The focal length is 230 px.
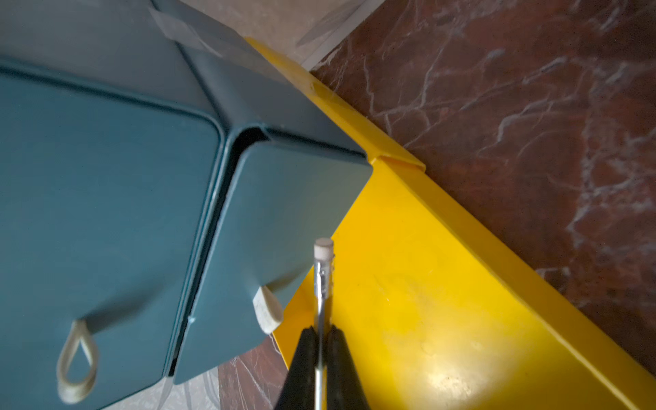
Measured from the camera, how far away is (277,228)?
10.7cm

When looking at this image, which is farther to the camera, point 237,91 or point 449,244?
point 449,244

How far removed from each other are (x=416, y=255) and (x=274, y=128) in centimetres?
14.6

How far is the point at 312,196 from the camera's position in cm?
10.5

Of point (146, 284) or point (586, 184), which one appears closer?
point (146, 284)

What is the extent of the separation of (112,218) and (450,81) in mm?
200

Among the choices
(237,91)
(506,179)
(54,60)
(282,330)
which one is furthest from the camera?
(282,330)

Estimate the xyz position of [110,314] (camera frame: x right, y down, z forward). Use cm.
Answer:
(-8.6, 4.1, 9.4)

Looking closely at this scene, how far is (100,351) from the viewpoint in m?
0.105

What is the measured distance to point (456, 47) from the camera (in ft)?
0.525

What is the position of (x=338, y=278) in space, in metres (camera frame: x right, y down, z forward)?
(0.019, 0.069, 0.236)

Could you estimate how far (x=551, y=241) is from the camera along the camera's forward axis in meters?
0.128

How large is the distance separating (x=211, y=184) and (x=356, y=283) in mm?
175

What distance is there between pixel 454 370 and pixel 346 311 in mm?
98

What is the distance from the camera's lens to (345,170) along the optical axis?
0.344 feet

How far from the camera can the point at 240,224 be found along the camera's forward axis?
0.304 feet

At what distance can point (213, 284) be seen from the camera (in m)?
0.109

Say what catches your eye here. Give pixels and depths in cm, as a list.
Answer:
- yellow pencil (323, 270): 8.5 cm
